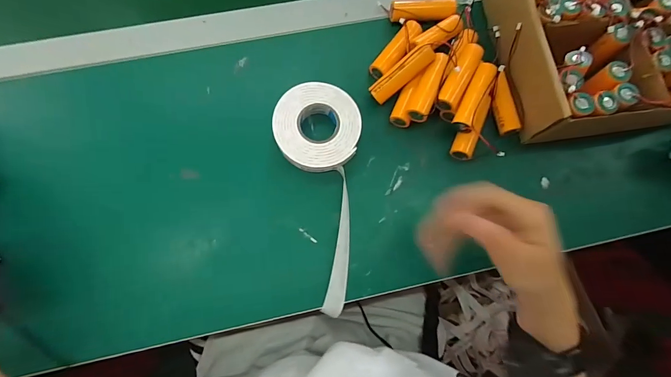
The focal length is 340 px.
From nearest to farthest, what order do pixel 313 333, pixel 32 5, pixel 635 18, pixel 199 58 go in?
pixel 635 18 → pixel 199 58 → pixel 313 333 → pixel 32 5

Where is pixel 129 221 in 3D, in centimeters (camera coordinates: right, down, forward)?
(-23.8, 3.8, 38.4)

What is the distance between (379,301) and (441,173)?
285mm

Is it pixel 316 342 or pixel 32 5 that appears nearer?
pixel 316 342

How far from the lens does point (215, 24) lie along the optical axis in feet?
1.264

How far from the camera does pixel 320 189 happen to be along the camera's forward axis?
41.5 cm

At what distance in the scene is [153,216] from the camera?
0.396m

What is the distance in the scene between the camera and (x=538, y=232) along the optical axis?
24.8cm

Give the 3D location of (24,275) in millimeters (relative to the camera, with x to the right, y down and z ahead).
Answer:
(-298, 83, 316)

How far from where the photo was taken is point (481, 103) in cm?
33.6

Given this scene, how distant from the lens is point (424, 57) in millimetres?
338

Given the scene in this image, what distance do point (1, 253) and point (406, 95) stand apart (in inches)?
16.69

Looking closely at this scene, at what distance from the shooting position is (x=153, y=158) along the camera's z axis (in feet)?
1.328

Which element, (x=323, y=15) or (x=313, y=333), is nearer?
(x=323, y=15)

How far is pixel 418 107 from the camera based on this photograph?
0.334m

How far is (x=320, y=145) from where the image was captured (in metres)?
0.339

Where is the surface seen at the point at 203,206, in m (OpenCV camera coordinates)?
(-0.165, 0.023, 0.417)

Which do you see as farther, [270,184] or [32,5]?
[32,5]

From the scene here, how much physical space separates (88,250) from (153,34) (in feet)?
0.813

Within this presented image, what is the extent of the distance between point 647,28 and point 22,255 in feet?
2.083

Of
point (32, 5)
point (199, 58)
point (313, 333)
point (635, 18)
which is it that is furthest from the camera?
point (32, 5)

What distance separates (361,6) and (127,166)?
33.1 centimetres

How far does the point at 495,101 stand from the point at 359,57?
158 mm
